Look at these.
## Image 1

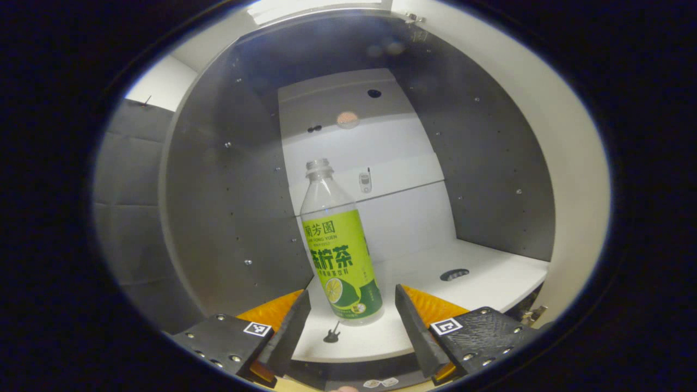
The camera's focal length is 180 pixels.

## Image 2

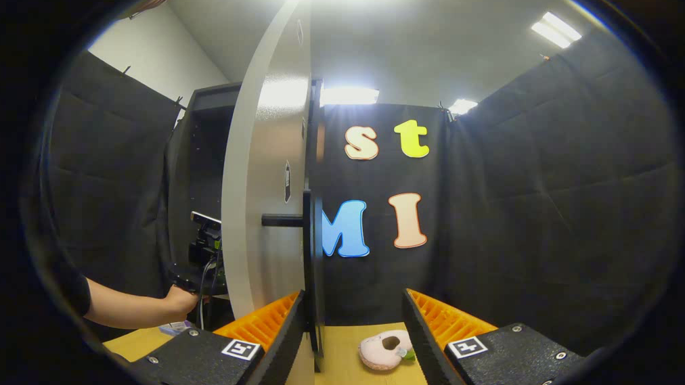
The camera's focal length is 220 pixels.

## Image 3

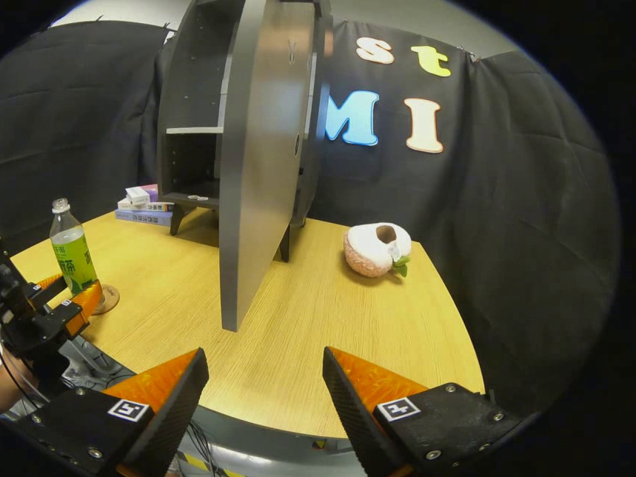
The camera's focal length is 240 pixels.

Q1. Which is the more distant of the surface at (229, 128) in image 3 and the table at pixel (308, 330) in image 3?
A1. table at pixel (308, 330) in image 3

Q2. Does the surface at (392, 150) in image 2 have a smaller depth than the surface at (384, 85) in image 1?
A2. no

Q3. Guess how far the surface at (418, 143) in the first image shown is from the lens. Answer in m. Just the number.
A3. 0.41

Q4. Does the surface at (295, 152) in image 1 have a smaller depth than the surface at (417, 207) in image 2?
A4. yes

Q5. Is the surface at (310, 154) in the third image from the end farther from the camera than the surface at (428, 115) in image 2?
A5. no

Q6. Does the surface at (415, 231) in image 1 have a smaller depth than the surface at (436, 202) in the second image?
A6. yes

